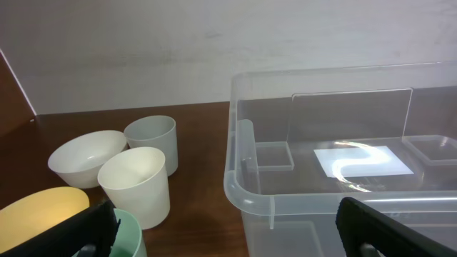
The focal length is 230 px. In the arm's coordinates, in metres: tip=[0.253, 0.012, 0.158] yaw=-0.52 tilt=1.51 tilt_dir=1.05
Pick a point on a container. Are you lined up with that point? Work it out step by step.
Container: pixel (343, 171)
Where the gripper would land if lowered straight down: below the image
Gap right in the image ≈ 0.164 m
Gap up in the image ≈ 0.209 m
Image right, in the arm's axes = (cos(yaw), sin(yaw)) = (cos(-0.52), sin(-0.52)) = (0.868, -0.497)
Image up, in the arm's axes = (-sin(yaw), cos(yaw)) = (0.497, 0.868)
Move = gap right * image right + gap up * image up = 0.164 * (0.868, -0.497) + 0.209 * (0.497, 0.868) = (0.246, 0.100) m
New position = tip + move = (0.253, 0.012) + (0.246, 0.100) = (0.499, 0.112) m
Length of the move = sqrt(0.246^2 + 0.100^2) = 0.266 m
Lined up (within 0.02 m)? 0.266 >= 0.02, so no
